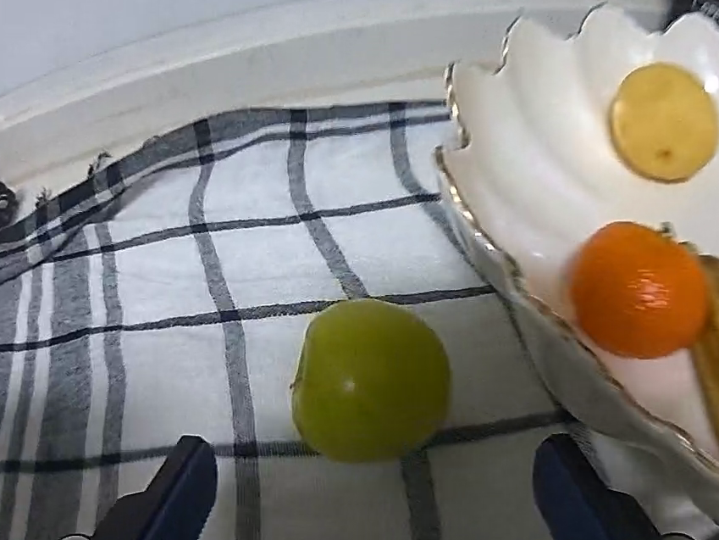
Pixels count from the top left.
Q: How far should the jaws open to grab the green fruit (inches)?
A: 1.7 in
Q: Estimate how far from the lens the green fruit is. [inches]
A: 5.3 in
